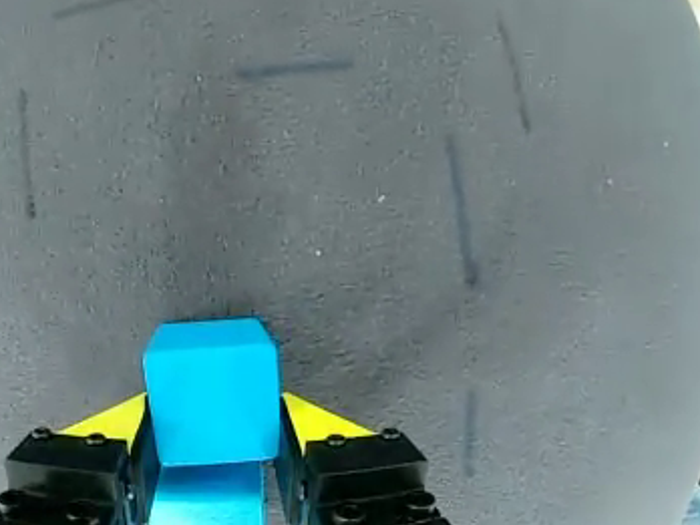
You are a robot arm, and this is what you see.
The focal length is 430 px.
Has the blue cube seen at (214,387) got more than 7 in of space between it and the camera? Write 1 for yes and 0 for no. 0
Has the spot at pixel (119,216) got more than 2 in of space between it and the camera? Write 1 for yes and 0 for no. 1
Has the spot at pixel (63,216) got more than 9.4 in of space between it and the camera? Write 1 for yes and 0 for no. 0
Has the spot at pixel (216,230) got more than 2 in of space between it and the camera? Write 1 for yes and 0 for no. 1
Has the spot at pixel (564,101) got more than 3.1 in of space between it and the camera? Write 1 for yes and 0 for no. 1
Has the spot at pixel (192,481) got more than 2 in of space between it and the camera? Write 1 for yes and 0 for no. 1
